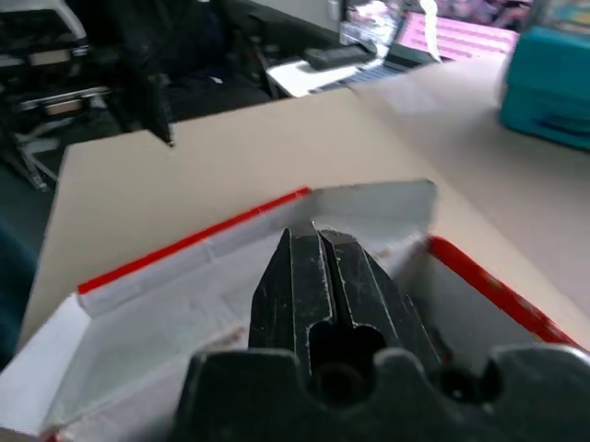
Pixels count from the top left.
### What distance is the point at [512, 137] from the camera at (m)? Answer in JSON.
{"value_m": 0.453}

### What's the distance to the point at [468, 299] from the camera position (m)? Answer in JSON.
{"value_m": 0.202}

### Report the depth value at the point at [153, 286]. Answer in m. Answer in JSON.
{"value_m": 0.265}

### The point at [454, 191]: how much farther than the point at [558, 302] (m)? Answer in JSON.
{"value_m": 0.104}

